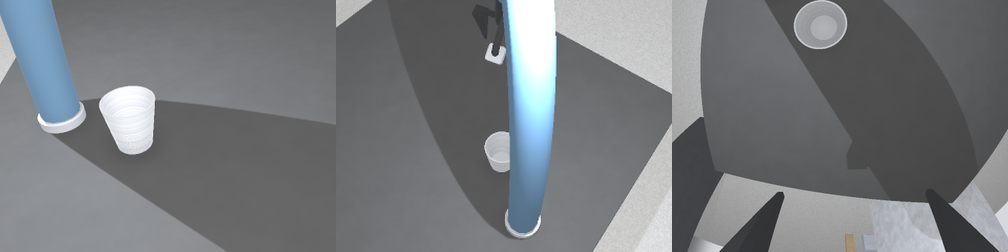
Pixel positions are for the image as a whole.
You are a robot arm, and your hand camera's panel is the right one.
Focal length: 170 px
### What's the forward offset of the cup at [820, 24] from the fingertips along the tool axis in centimeters? No need to be exact.
30 centimeters.

### Measure the sideways offset of the cup at [820, 24] from the jaws. [centimeters] No need to be exact.
Left by 7 centimeters.

